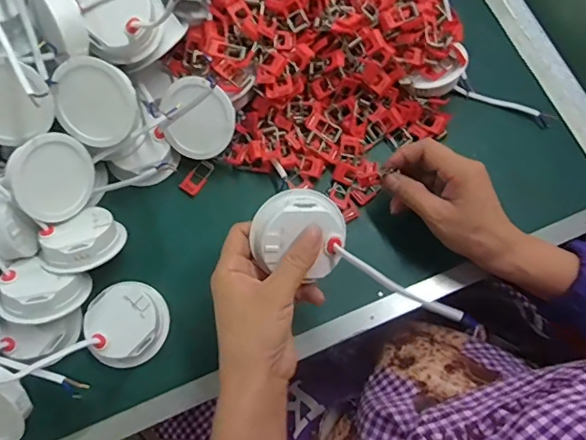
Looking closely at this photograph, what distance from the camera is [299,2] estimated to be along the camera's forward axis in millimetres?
456

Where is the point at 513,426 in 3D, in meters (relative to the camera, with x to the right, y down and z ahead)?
(0.133, 0.125, 0.295)

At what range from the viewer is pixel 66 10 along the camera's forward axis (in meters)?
0.388

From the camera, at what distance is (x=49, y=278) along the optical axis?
40.2 cm

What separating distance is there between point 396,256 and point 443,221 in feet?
0.237

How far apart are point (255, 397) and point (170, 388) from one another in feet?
0.422

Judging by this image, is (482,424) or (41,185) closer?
(482,424)

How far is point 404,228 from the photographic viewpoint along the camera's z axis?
46.4 cm

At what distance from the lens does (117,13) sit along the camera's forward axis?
1.341 feet

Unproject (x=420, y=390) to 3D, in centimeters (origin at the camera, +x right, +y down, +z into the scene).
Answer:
(10.8, 14.4, 41.4)

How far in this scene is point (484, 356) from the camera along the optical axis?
1.436 ft

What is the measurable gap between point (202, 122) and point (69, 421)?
280 mm

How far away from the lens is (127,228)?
1.475 ft

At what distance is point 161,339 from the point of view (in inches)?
16.57

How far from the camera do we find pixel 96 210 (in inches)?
17.25

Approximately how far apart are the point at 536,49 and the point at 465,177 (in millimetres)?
237

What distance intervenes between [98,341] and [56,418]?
0.071 m

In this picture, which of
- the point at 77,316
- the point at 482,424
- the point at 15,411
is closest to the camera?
the point at 482,424

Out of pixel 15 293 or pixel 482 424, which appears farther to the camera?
pixel 15 293

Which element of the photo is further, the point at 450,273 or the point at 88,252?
the point at 450,273

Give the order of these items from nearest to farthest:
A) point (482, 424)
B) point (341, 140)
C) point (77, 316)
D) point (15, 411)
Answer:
point (482, 424)
point (15, 411)
point (77, 316)
point (341, 140)

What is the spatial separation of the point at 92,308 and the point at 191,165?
15.8 centimetres

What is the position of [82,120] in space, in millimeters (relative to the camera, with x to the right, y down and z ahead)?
(-179, -84, 416)
